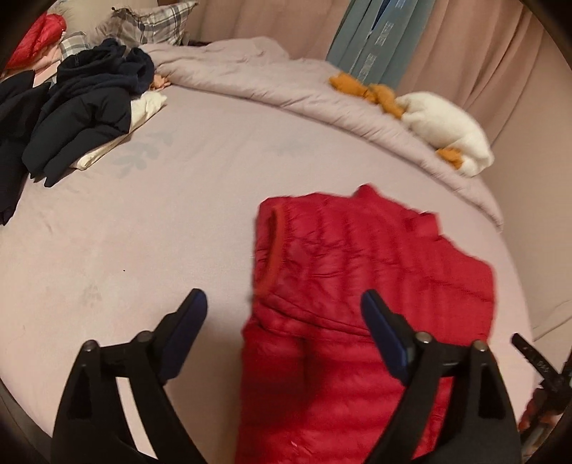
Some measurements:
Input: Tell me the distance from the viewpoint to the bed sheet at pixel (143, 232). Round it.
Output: 23 centimeters
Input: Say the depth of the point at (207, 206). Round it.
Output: 28 centimeters
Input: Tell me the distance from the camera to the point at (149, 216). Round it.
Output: 24 centimeters
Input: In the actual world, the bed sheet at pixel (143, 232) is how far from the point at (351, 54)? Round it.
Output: 133 centimeters
